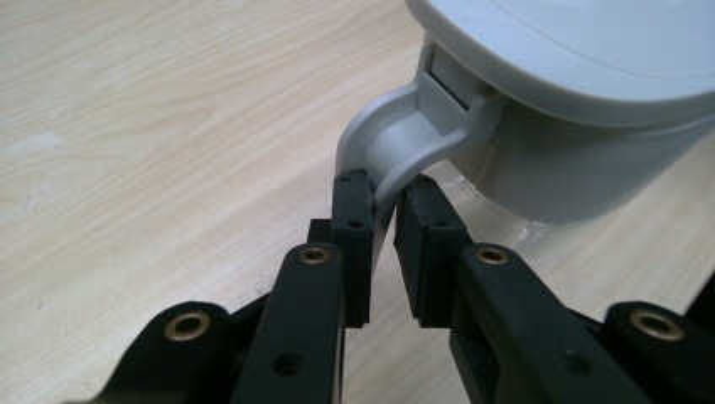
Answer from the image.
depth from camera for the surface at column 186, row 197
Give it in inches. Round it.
7 in

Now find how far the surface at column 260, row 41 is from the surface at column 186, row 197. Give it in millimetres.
136 mm

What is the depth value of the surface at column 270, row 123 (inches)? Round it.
8 in

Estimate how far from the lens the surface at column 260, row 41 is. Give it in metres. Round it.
0.26 m

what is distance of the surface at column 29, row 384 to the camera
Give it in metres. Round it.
0.14 m

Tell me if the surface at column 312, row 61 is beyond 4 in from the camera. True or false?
true

